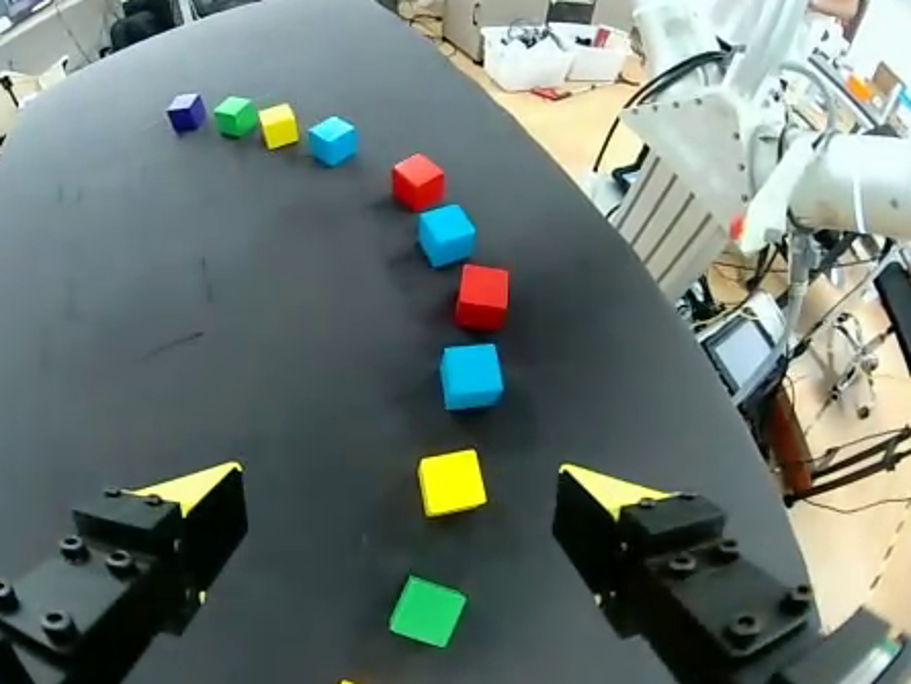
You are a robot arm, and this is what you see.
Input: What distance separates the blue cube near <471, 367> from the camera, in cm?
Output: roughly 24.5 cm
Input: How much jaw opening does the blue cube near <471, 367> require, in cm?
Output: roughly 3.5 cm
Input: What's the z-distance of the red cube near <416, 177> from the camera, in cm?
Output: roughly 32.3 cm
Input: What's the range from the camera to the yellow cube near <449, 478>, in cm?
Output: roughly 21.4 cm
